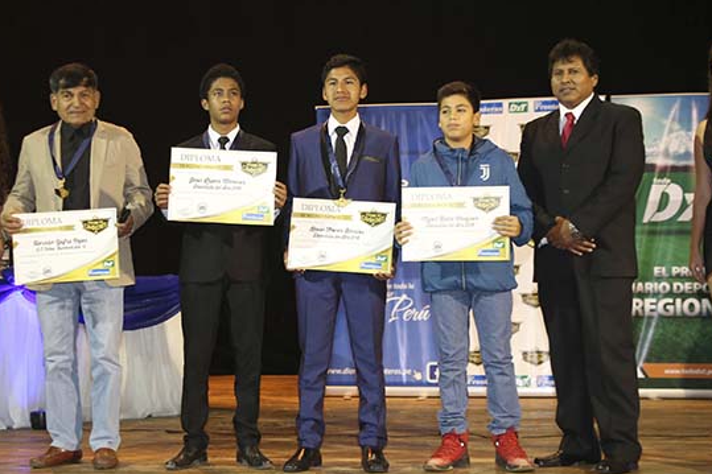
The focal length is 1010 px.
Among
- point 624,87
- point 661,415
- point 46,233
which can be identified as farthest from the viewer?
point 624,87

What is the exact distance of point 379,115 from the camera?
7.21 metres

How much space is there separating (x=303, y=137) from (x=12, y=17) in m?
5.62

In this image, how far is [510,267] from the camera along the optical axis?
13.3ft

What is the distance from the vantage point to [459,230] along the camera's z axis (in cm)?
393

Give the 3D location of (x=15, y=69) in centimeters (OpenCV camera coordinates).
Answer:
(-298, -147, 876)

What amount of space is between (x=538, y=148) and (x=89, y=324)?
2.02m

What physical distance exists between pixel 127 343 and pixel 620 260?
317 cm

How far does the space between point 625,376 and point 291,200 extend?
151cm

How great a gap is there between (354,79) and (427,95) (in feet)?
14.8

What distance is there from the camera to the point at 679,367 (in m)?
7.03

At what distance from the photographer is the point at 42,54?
8.79 metres

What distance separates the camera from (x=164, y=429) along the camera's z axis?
5.49 metres

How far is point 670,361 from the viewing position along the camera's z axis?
705 centimetres

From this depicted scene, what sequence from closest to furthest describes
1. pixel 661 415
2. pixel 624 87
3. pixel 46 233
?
pixel 46 233 → pixel 661 415 → pixel 624 87

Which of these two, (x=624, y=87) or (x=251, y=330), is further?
(x=624, y=87)

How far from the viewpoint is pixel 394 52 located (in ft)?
28.1

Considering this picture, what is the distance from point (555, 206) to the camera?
162 inches

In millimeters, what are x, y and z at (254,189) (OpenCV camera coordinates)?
(-405, -189, 4006)

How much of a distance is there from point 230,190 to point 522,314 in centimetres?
354

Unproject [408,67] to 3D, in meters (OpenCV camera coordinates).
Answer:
(0.45, -1.43, 8.55)

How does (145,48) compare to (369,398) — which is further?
(145,48)
